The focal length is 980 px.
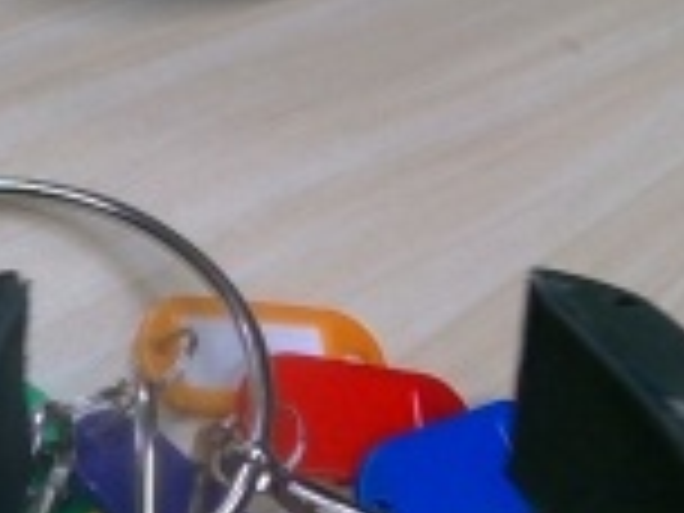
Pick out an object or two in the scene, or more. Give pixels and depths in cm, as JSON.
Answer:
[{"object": "tags", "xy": [353, 411], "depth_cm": 17.4}]

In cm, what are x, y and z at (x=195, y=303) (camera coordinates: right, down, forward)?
(-2.7, 0.9, 17.6)

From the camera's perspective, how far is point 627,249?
9.41 inches

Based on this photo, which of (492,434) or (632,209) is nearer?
(492,434)

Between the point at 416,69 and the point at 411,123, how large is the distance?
0.060ft

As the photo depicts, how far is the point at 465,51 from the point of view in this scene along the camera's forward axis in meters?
0.255

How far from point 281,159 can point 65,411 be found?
8.1 centimetres

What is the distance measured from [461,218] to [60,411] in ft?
0.350

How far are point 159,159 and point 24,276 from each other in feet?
0.133

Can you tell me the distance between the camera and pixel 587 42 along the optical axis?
27.9 cm

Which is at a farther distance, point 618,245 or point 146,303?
point 618,245

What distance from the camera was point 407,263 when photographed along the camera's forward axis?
20.8 centimetres

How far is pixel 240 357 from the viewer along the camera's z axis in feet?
0.566

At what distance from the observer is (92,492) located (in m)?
0.141

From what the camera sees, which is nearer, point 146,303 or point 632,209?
point 146,303

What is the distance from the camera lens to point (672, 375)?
8.4 centimetres

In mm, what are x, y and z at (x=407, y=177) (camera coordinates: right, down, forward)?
(13, -17, 221)

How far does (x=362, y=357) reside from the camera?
0.186 meters
